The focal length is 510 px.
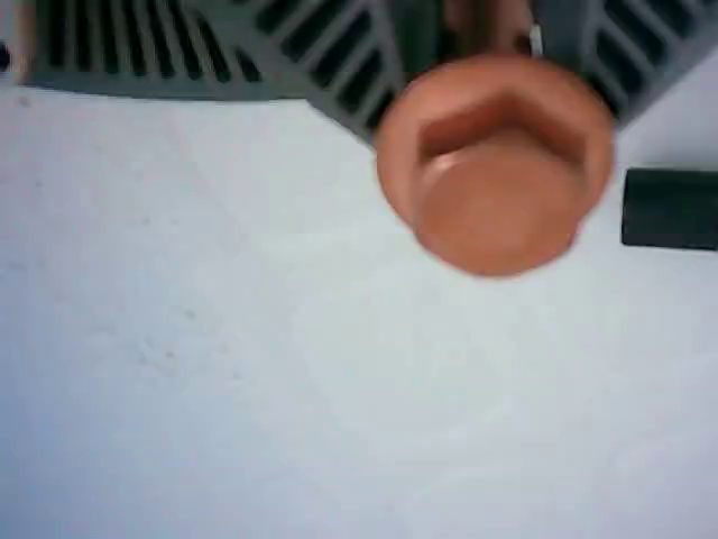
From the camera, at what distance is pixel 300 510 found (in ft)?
0.675

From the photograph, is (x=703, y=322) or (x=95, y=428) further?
(x=703, y=322)

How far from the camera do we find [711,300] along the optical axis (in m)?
0.300

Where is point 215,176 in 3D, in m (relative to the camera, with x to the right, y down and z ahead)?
(-0.067, -0.044, 0.263)

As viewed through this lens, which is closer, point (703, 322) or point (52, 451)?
point (52, 451)

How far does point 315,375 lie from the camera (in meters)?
0.230

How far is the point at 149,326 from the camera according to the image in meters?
0.223

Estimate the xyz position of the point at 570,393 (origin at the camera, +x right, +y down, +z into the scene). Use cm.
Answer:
(11.1, 6.5, 25.4)

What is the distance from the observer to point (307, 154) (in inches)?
11.07

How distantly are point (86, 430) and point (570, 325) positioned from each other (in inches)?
9.21

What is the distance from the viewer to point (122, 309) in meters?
0.224

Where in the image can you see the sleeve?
(669,207)

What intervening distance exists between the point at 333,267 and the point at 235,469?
0.102 m

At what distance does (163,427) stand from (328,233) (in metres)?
0.118

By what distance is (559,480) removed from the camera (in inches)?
9.28

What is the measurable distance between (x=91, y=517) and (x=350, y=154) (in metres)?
0.207

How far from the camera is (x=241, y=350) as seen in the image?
227mm
